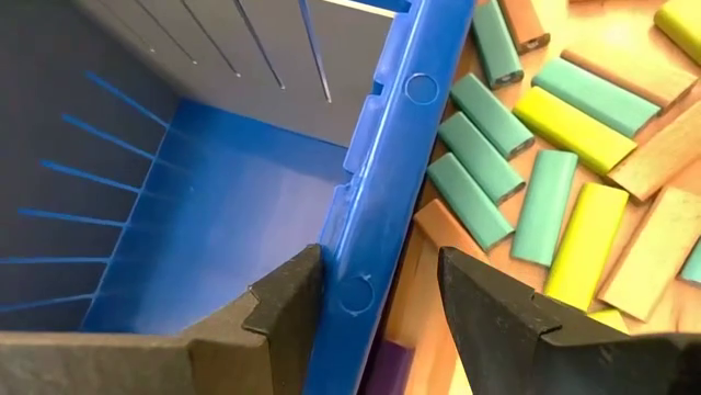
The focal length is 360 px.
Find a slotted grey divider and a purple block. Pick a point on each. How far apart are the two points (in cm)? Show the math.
Slotted grey divider: at (254, 97), depth: about 24.7 cm
Purple block: at (392, 360), depth: about 24.5 cm
Gap across the image: about 20.7 cm
Depth gap = 24.7 - 24.5 = 0.2 cm
Distance = sqrt(gap across the image^2 + depth gap^2) = sqrt(20.7^2 + 0.2^2) = 20.7 cm
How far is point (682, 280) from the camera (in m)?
0.196
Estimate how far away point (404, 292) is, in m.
0.264
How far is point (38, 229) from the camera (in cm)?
21.4
